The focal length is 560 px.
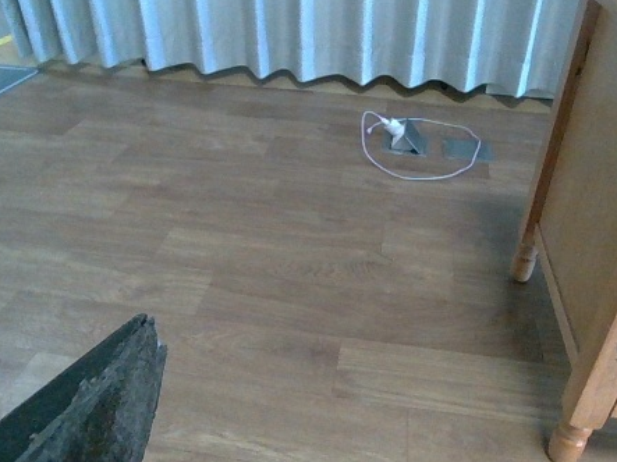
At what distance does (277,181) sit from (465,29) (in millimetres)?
811

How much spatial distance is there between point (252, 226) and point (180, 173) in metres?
0.300

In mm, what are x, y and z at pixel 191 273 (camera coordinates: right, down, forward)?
(-212, 77, 1021)

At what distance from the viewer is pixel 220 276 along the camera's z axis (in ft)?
3.326

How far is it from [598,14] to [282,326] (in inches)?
24.92

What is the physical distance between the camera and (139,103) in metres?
1.715

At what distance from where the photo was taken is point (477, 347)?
2.832ft

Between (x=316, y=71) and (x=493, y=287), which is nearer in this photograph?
(x=493, y=287)

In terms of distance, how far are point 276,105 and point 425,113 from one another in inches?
17.90

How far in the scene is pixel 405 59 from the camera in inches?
67.39

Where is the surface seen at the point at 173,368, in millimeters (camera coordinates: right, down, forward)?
(-200, 203, 834)

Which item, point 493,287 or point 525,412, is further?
point 493,287

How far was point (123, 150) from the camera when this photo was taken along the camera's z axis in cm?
144.0

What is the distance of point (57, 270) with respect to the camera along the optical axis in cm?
102.6

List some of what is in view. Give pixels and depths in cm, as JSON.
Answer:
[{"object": "floor socket", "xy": [421, 141], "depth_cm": 149.8}]

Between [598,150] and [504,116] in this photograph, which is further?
[504,116]

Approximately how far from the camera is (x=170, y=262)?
3.443ft

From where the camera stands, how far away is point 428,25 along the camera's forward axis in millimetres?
1666
